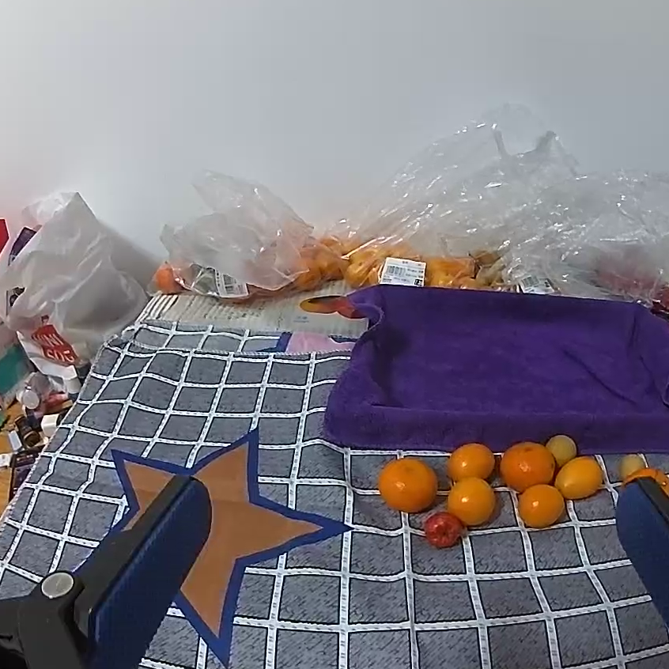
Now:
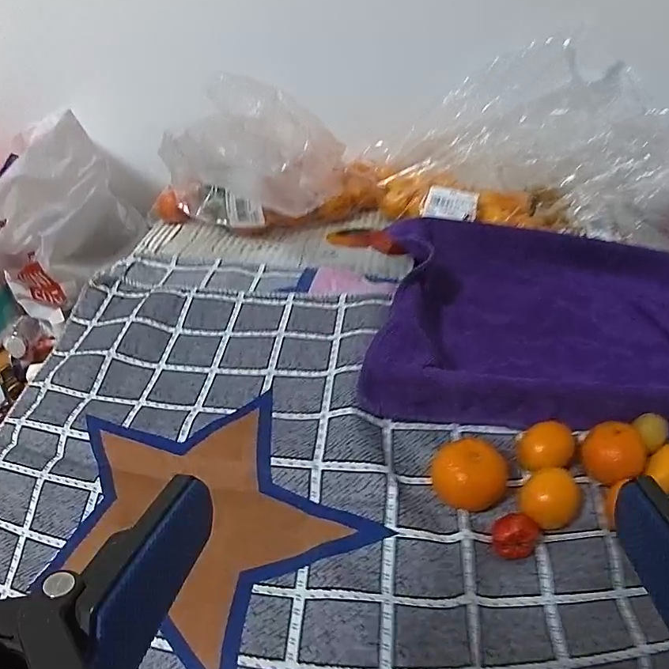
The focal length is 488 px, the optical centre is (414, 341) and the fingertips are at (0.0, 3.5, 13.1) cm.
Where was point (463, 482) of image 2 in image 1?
[401, 490]
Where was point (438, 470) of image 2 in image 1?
[383, 482]
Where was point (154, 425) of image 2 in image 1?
[166, 455]
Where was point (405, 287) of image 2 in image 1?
[360, 345]
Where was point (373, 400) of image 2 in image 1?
[335, 433]
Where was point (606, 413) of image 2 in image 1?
[525, 436]
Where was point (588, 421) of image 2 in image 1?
[507, 443]
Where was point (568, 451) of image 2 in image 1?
[489, 467]
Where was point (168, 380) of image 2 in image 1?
[175, 422]
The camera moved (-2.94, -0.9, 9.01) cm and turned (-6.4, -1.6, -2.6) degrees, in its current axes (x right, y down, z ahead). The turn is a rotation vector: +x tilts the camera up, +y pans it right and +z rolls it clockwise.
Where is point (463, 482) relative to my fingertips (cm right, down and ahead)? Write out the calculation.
Match in image 1: (401, 490)
Lens distortion: small
Without the rotation = (401, 490) rotated by (6.4, 1.6, 2.6) degrees = (409, 432)
Shift in x = 409 − 463 = -54 px
Pixels from centre = 409 − 414 = -5 px
Depth = (focal length × move right − pixels from centre × move ahead) ÷ shift = (488 × (-2.94) − (-5) × 9.01) ÷ (-54) = (-1434.72 − (-45.05)) ÷ (-54) = -1389.67 ÷ (-54) = 25.7 cm
Right of the camera ≈ 2.6 cm
Down from the camera ≈ 7.6 cm
From the fingertips = (right, down, depth) − fingertips = (2.6, 7.6, 25.7) − (0.0, 3.5, 13.1) = (2.6, 4.1, 12.6) cm
Between the fingers? no
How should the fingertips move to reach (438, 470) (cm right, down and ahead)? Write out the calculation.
Match in image 1: (383, 482)
Lens distortion: small
Without the rotation = (383, 482) rotated by (6.4, 1.6, 2.6) degrees = (392, 423)
Shift in y = 423 − 470 = -47 px
Pixels from centre = 423 − 341 = 82 px
Depth = (focal length × move down − pixels from centre × move ahead) ÷ shift = (488 × (-0.9) − 82 × 9.01) ÷ (-47) = (-439.2 − 738.82) ÷ (-47) = -1178.02 ÷ (-47) = 25.1 cm
Right of the camera ≈ 1.3 cm
Down from the camera ≈ 6.8 cm
From the fingertips = (right, down, depth) − fingertips = (1.3, 6.8, 25.1) − (0.0, 3.5, 13.1) = (1.3, 3.3, 12.0) cm
Between the fingers? no
